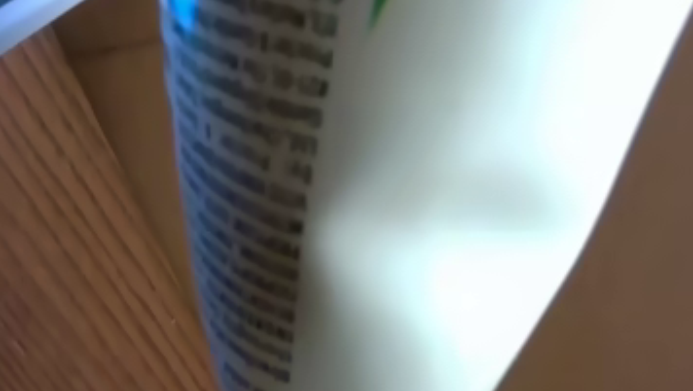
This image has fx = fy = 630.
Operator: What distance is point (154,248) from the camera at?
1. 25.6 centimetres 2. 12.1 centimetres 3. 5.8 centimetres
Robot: 1.
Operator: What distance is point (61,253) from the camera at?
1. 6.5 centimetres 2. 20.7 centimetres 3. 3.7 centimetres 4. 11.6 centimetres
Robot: 2.
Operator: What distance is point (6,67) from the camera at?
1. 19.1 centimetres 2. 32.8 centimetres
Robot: 1.
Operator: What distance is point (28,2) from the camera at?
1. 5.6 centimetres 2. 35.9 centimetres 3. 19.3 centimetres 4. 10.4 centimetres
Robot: 4.
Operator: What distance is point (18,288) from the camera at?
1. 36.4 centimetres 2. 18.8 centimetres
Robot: 2.
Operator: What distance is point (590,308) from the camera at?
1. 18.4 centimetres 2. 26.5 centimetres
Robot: 2.
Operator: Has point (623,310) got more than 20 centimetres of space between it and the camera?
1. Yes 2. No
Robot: 1.
